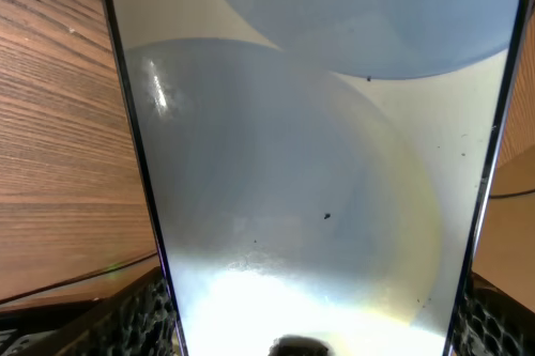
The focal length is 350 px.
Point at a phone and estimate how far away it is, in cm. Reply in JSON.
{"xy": [316, 81], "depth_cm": 6.8}
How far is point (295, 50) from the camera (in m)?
0.067
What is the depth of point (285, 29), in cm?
6.5
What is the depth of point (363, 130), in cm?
7.1
